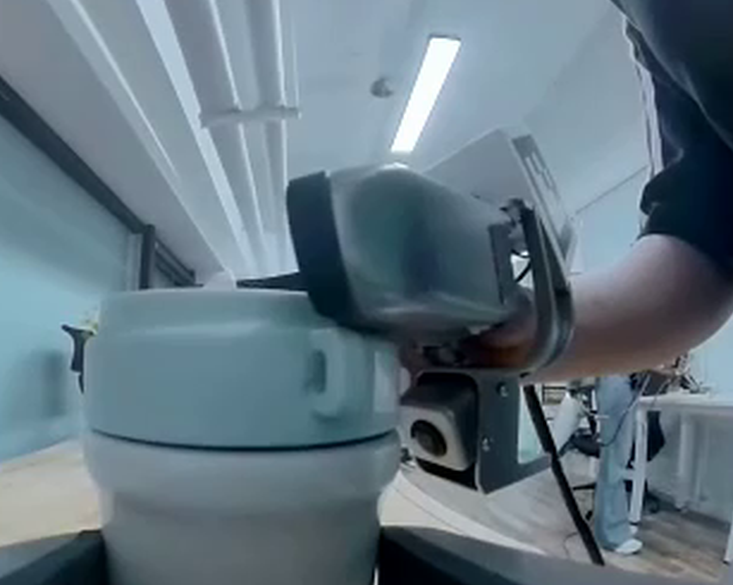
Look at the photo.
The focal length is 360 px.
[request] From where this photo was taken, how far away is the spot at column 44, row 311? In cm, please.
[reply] 95.0cm.
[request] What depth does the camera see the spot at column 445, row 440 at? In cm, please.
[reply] 14.5cm.
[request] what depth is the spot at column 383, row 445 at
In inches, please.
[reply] 2.8in.
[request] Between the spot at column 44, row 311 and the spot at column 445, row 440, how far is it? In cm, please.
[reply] 141.7cm.
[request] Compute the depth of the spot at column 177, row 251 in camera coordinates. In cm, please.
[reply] 231.2cm.
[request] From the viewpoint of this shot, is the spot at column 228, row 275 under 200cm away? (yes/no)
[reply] No.
